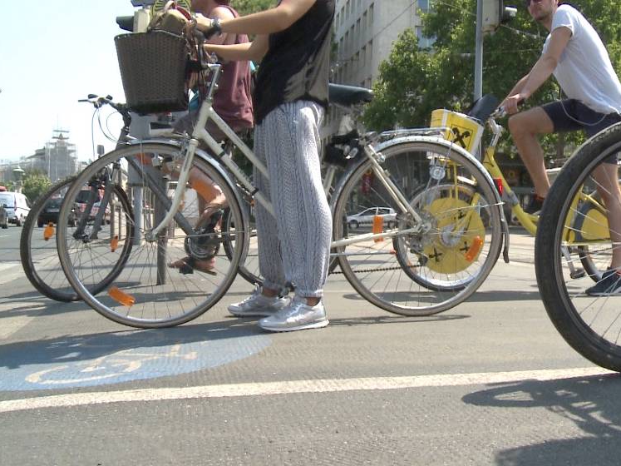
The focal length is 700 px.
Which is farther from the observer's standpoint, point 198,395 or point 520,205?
point 520,205

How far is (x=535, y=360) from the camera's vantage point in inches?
95.8

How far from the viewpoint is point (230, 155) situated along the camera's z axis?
3.36 meters

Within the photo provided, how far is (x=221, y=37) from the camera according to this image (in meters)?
4.00

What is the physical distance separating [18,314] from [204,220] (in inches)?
47.8

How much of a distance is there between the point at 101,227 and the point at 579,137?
26.9m

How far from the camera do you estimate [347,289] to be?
15.5 ft

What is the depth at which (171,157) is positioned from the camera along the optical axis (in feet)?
10.3

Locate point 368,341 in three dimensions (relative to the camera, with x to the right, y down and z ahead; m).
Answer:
(0.23, 0.43, 2.75)

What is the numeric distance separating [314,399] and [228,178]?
138 centimetres

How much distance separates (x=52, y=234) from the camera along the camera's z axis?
3665 millimetres

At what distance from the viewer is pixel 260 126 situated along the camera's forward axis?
10.4ft

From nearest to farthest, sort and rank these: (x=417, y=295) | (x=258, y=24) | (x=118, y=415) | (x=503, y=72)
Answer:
(x=118, y=415) < (x=258, y=24) < (x=417, y=295) < (x=503, y=72)

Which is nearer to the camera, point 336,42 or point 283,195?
point 283,195

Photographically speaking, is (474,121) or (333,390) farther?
(474,121)

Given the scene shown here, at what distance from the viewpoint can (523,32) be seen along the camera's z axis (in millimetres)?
27474

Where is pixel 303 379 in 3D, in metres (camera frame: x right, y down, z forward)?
(-0.02, 0.46, 2.18)

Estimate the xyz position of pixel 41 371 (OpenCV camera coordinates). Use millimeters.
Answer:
(-911, 468, 2355)

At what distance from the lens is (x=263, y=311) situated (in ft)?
11.3

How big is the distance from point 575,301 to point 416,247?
1413 millimetres

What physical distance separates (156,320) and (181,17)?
4.29 ft

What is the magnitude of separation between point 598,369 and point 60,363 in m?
1.84

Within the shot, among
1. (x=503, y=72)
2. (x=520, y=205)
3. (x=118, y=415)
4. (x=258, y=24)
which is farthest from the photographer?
(x=503, y=72)
